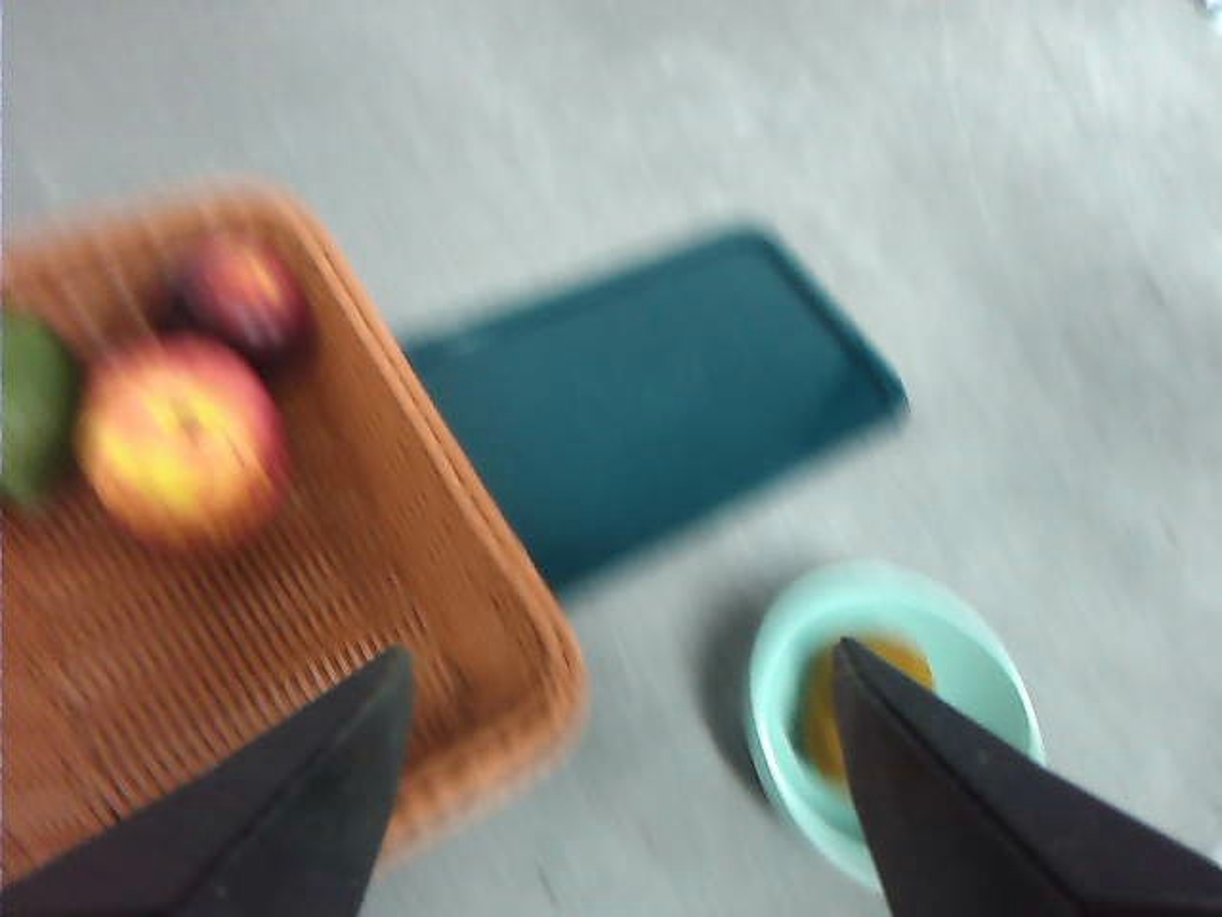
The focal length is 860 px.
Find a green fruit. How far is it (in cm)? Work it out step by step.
Position in the image: (41, 392)
Endpoints: (41, 321), (41, 497)
Apparent size = 497 - 321 = 176 px
True size ~ 6.9 cm
Depth = focal length * true size / apparent size = 860 * 6.9 / 176 = 33.7 cm
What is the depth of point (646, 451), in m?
0.44
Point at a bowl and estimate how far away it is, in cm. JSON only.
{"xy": [854, 600], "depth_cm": 38.6}
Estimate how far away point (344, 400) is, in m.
0.38
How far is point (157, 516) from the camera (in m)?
0.32
